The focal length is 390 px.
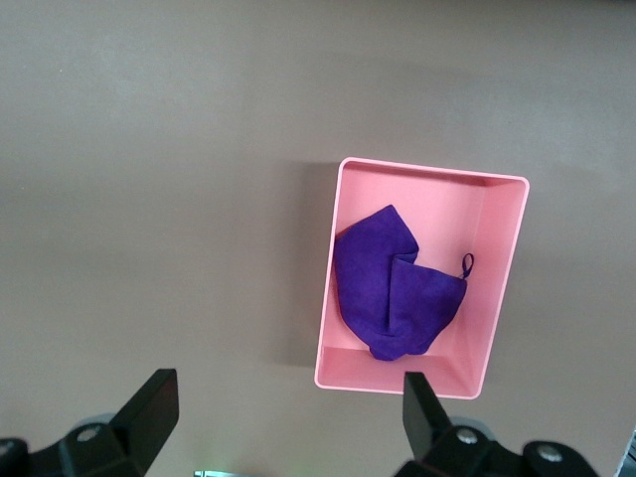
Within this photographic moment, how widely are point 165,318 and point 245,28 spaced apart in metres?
0.45

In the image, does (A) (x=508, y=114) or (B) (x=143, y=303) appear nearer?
(A) (x=508, y=114)

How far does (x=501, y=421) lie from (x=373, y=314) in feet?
1.08

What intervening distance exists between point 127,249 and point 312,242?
283 millimetres

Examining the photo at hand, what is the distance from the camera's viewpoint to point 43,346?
623 mm

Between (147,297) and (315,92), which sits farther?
(147,297)

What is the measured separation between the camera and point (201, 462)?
0.68 meters

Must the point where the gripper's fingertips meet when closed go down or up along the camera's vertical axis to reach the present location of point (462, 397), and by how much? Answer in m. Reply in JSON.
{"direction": "down", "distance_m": 0.166}

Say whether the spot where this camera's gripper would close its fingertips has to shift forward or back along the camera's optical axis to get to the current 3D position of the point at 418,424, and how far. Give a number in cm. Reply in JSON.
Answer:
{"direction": "back", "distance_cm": 3.9}

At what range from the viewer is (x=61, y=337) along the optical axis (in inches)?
24.40

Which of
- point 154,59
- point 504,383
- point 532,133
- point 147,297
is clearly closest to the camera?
point 154,59

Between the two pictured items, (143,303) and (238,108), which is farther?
(143,303)

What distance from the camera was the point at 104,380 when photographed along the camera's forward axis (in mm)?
640

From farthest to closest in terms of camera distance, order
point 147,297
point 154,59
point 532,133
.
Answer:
point 147,297, point 532,133, point 154,59

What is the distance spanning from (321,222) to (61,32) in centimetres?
43.9

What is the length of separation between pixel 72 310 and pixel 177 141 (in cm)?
32.3

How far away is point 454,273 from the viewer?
607mm

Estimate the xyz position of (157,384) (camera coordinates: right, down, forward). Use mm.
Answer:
(-57, 51, 135)

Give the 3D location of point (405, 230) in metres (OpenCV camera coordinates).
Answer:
(0.127, -0.015, 0.573)

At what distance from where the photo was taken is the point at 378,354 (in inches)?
23.65

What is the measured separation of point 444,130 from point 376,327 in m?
0.31

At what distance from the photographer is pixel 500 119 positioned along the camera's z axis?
552mm

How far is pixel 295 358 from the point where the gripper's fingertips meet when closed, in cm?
49.4

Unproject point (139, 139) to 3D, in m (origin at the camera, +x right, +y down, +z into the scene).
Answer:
(-0.259, -0.144, 0.548)

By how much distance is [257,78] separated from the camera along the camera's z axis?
53.2 centimetres

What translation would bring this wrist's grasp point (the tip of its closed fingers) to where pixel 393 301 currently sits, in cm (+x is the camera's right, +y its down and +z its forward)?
(12.0, 3.3, 41.3)

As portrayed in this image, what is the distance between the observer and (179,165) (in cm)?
55.8
